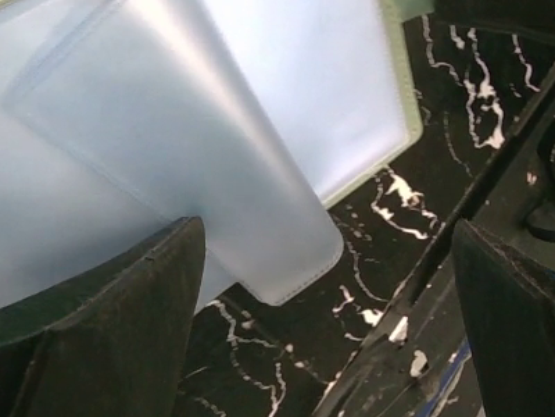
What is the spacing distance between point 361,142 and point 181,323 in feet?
0.291

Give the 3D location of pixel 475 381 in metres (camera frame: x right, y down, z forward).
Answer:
(0.114, 0.100, 0.311)

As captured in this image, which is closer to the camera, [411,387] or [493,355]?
[493,355]

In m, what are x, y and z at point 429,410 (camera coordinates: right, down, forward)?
(0.081, 0.107, 0.290)

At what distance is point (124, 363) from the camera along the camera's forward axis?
9.7 cm

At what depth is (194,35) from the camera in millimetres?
137

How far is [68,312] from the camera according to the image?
0.087 meters

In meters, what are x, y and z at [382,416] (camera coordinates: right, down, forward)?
(0.052, 0.102, 0.270)

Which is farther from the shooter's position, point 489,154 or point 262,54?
point 489,154

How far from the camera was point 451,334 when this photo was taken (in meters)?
0.287

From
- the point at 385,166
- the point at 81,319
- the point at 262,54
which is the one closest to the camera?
the point at 81,319

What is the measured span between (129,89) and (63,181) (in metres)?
0.027

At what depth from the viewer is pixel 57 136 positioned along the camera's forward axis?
0.130 metres

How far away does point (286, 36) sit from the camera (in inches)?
6.16

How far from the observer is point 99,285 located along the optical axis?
9.8cm

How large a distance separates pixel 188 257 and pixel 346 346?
119 millimetres

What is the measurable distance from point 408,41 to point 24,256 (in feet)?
0.481

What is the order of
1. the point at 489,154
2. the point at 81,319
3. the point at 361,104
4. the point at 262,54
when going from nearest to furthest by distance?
1. the point at 81,319
2. the point at 262,54
3. the point at 361,104
4. the point at 489,154

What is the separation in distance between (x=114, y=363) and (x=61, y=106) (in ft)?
0.209

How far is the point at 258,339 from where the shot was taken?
0.200 m

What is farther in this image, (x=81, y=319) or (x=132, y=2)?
(x=132, y=2)

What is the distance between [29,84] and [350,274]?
138mm

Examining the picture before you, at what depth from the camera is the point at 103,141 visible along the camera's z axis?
0.445 ft
